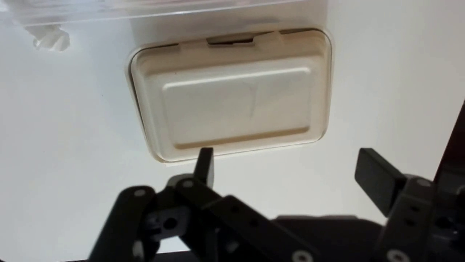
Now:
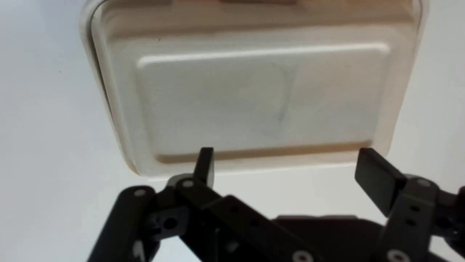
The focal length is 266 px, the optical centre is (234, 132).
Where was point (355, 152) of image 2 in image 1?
[300, 134]
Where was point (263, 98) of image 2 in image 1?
[239, 103]
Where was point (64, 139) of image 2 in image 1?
[104, 142]
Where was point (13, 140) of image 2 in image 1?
[68, 145]
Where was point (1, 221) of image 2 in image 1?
[54, 209]
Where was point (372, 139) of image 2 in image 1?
[309, 125]
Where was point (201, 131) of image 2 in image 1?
[202, 127]
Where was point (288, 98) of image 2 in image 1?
[254, 103]
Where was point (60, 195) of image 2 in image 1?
[99, 184]
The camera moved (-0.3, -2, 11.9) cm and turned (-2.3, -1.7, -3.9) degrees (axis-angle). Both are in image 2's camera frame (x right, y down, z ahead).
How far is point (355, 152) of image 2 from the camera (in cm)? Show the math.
Match in image 1: (300, 134)
Lens distortion: small
Corrected for the turn = (300, 134) rotated by (2.3, 1.7, 3.9) degrees = (309, 128)
Disparity in x = 309 − 355 = -46 px
Pixels from centre = 309 − 234 = 75 px
Depth = (focal length × move right − pixels from centre × move ahead) / disparity = (266 × (-0.3) − 75 × 11.9) / (-46) = (-79.8 − 892.5) / (-46) = -972.3 / (-46) = 21.1 cm
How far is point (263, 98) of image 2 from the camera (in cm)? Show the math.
Match in image 1: (239, 103)
Lens distortion: small
Corrected for the turn = (239, 103) rotated by (2.3, 1.7, 3.9) degrees = (249, 93)
Disparity in x = 249 − 263 = -14 px
Pixels from centre = 249 − 234 = 15 px
Depth = (focal length × move right − pixels from centre × move ahead) / disparity = (266 × (-0.3) − 15 × 11.9) / (-14) = (-79.8 − 178.5) / (-14) = -258.3 / (-14) = 18.4 cm
